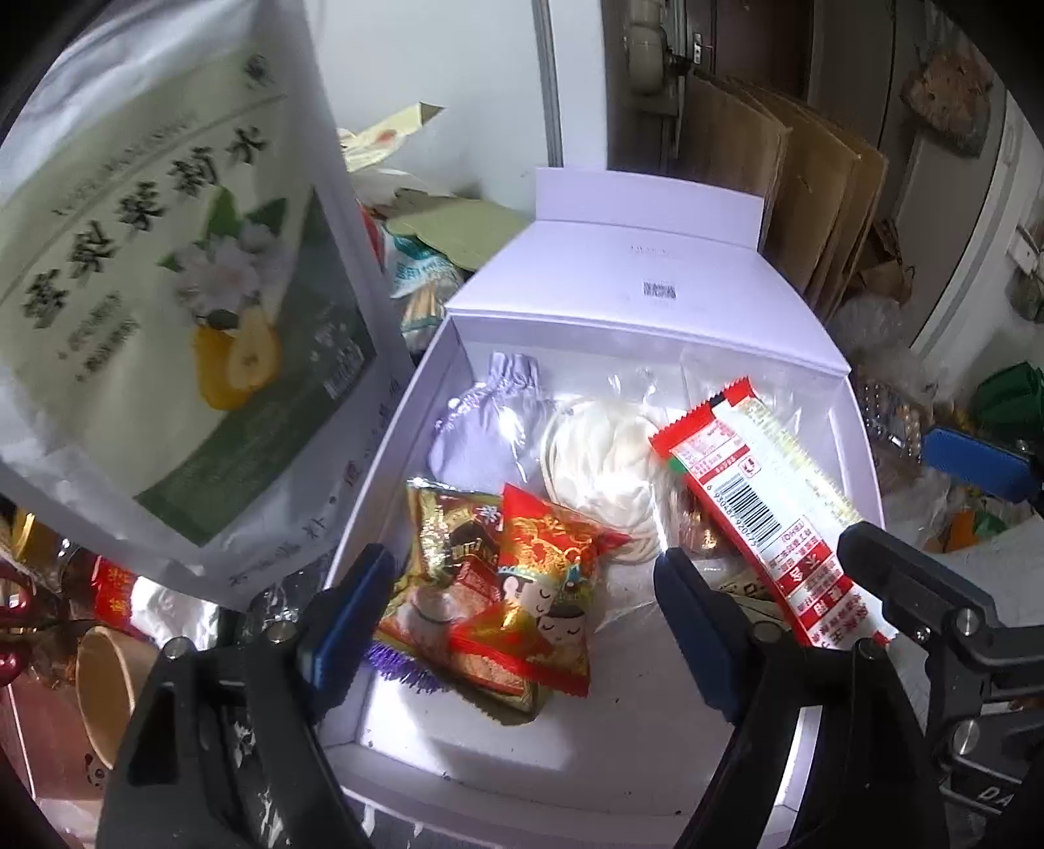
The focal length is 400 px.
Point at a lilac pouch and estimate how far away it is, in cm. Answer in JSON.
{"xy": [487, 434], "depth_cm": 18.0}
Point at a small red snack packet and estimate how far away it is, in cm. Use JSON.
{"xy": [534, 632], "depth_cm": 12.1}
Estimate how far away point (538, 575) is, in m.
0.128
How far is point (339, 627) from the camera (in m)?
0.074
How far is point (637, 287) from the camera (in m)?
0.211
